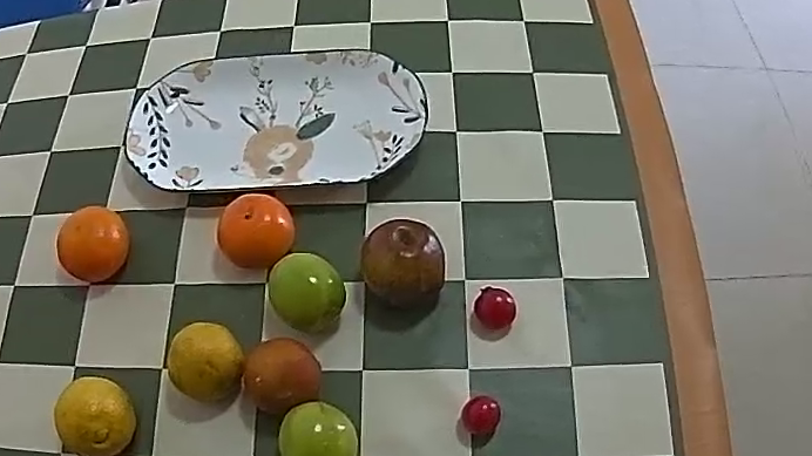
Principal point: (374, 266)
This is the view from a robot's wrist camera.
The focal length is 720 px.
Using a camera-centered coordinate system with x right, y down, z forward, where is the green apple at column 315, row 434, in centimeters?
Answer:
(-3.7, 10.7, 48.0)
